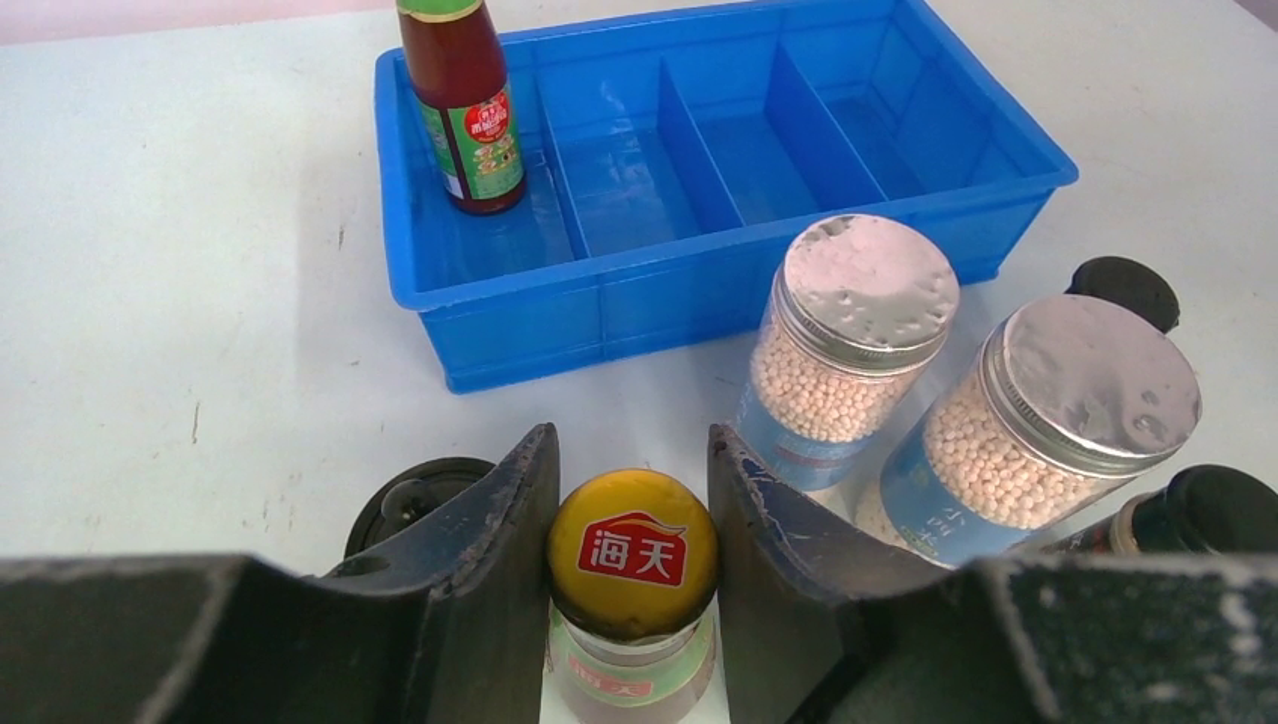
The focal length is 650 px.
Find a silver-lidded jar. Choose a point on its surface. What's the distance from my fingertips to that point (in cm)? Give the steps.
Where the fingertips would meet: pixel (635, 441), depth ≈ 14.9 cm
Silver-lidded jar: pixel (862, 302), depth ≈ 20.2 cm
Forward = object depth − fingertip depth = 20.2 − 14.9 = 5.3 cm
Right of the fingertips ≈ 7.0 cm
Down from the fingertips ≈ -3.7 cm
Total distance = √(forward² + right² + down²) = √(5.3² + 7.0² + (-3.7)²) = 9.5 cm
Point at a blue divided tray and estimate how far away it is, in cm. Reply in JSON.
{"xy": [730, 121], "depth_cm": 47.2}
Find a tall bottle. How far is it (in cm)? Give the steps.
Location: (454, 56)
Edges: (422, 111), (509, 94)
Size in pixels = √((509 − 422)² + (111 − 94)²) = 89 px
Actual size ≈ 4.8 cm
Depth = focal length × actual size / size in pixels = 650 × 4.8 / 89 = 35.1 cm
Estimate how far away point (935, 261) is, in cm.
21.1
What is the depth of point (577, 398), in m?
0.351
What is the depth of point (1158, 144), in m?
0.476
